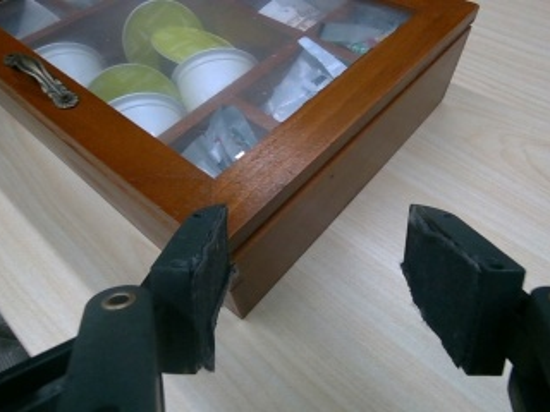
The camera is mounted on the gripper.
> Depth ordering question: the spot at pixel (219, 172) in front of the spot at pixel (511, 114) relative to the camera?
yes
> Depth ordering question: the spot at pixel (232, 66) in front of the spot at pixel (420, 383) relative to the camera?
no
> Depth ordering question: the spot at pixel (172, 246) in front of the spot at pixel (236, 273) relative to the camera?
yes
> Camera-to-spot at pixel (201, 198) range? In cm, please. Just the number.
13.1
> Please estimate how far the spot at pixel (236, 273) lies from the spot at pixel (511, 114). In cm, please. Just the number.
21.4
